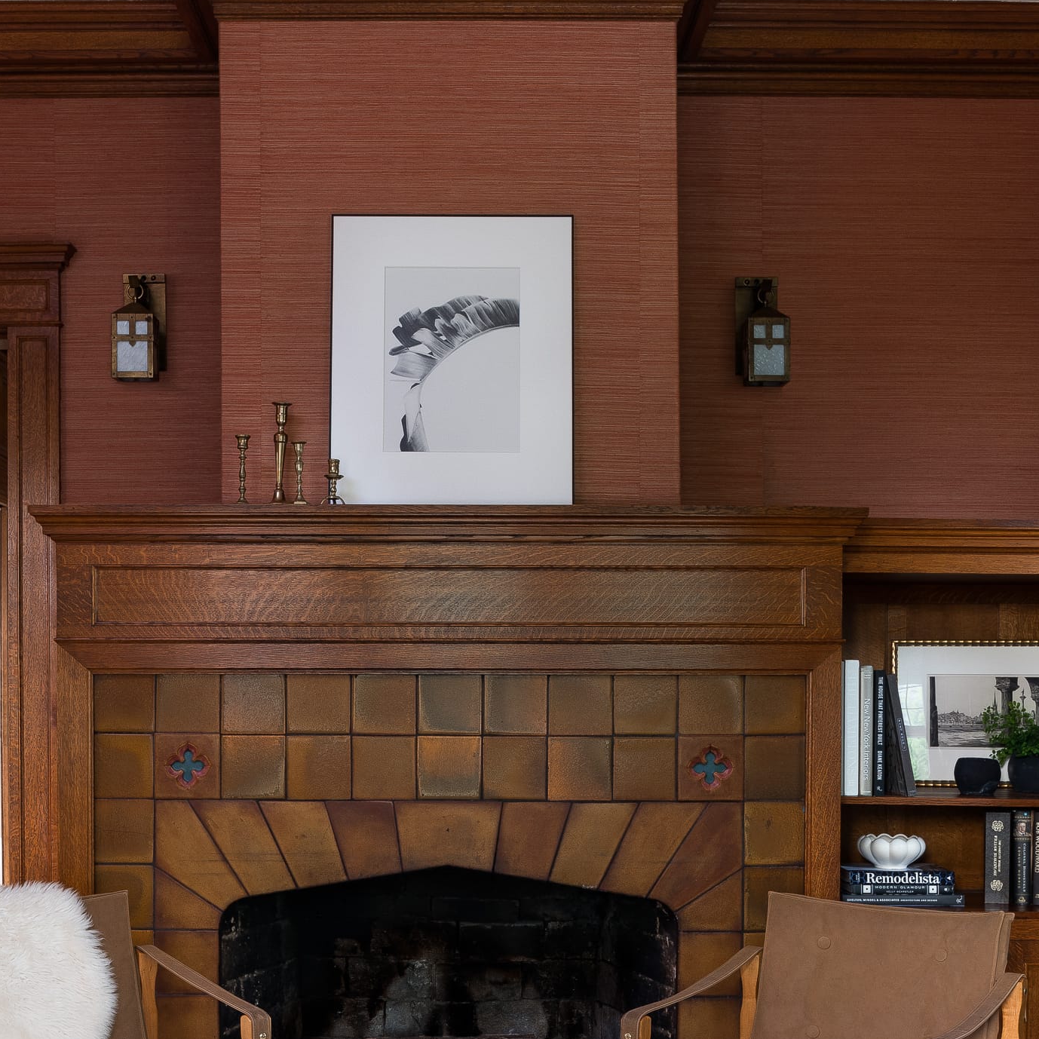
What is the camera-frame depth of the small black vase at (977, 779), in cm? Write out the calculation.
Edge pixels: (953, 776), (1001, 776)
Physical span parallel to the image plane ≈ 12.6 cm
Span in pixels = 1001 - 953 = 48 px
Focal length ≈ 1290 px
Depth = focal length × physical span / span in pixels = 1290 × 12.6 / 48 = 338.6 cm
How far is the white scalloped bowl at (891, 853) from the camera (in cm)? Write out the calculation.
Edge pixels: (857, 848), (925, 848)
Physical span parallel to the image plane ≈ 17.9 cm
Span in pixels = 925 - 857 = 68 px
Depth = focal length × physical span / span in pixels = 1290 × 17.9 / 68 = 339.6 cm
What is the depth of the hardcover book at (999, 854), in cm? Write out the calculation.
Edge pixels: (998, 811), (997, 908)
Physical span parallel to the image plane ≈ 25.6 cm
Span in pixels = √((998 - 997)² + (908 - 811)²) = 97 px
Depth = focal length × physical span / span in pixels = 1290 × 25.6 / 97 = 340.5 cm
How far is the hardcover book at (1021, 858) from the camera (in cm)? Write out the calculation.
Edge pixels: (1022, 811), (1022, 907)
Physical span parallel to the image plane ≈ 25.2 cm
Span in pixels = 907 - 811 = 96 px
Depth = focal length × physical span / span in pixels = 1290 × 25.2 / 96 = 338.6 cm
